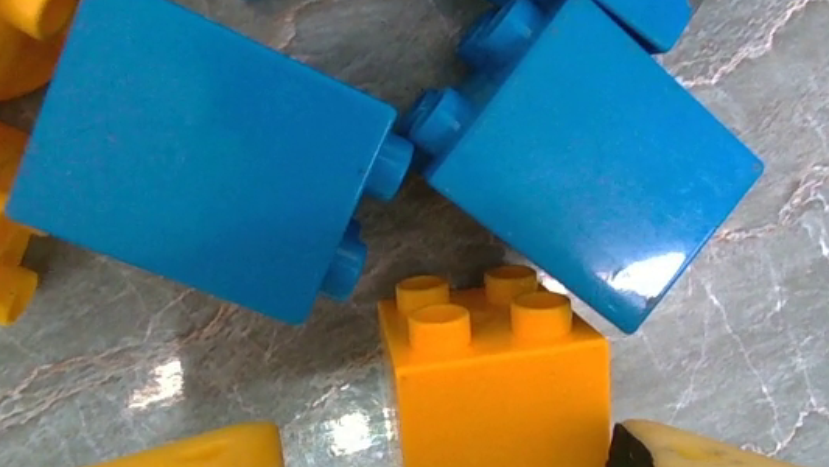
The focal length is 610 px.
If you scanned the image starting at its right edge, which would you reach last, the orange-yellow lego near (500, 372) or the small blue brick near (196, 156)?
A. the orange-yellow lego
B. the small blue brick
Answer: B.
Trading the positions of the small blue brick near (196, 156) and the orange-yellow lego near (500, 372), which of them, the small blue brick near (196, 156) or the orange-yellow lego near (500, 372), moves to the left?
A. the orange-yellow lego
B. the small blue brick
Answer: A.
